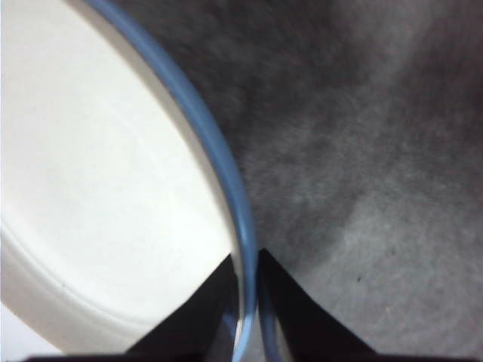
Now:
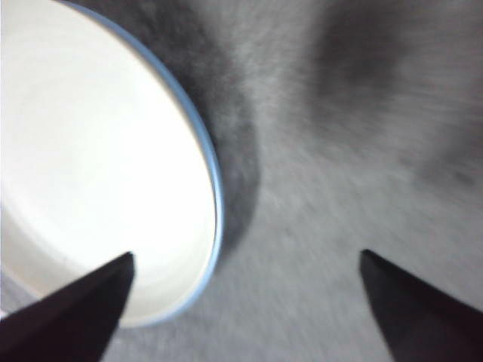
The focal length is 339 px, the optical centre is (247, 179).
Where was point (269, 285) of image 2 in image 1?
hidden
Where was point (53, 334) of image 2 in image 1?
on the gripper
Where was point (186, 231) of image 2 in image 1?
hidden
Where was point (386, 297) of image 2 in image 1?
on the gripper
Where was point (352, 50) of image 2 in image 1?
[473, 71]
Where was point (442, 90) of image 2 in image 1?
out of view
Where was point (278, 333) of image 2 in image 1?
out of view
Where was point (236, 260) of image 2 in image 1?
hidden
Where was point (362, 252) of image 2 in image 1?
on the gripper
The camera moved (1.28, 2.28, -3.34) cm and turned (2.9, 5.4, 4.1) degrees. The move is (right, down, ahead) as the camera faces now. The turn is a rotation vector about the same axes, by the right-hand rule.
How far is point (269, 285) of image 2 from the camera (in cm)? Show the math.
In image 1: hidden, so can't triangulate
Estimated depth ≈ 20.9 cm
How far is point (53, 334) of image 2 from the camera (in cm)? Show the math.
In image 1: it moves with the camera, so can't triangulate
Estimated depth ≈ 8.0 cm
